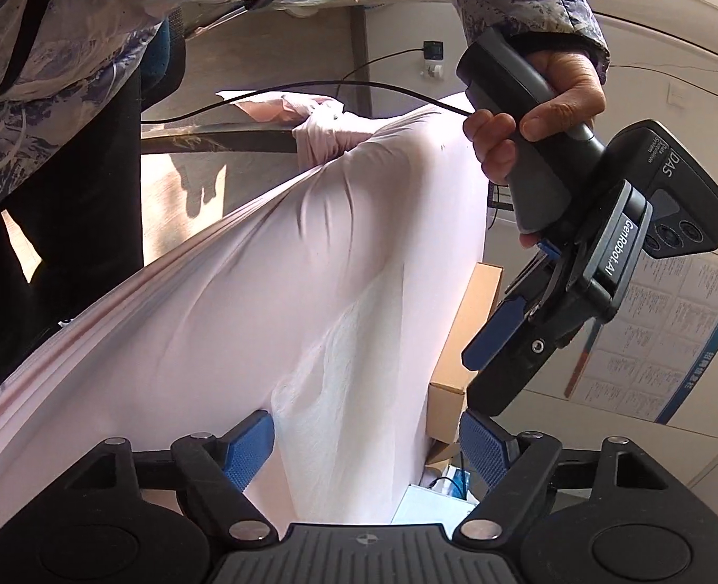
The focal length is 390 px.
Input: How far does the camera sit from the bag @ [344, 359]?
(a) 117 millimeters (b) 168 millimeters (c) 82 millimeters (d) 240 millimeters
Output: d
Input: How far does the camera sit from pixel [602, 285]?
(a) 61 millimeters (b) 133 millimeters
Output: b
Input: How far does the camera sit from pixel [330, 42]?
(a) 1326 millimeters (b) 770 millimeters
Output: a
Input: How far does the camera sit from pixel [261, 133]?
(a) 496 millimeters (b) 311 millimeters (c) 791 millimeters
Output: a
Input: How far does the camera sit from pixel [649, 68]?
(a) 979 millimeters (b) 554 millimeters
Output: a
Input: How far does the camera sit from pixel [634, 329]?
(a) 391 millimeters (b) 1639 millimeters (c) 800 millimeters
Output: b
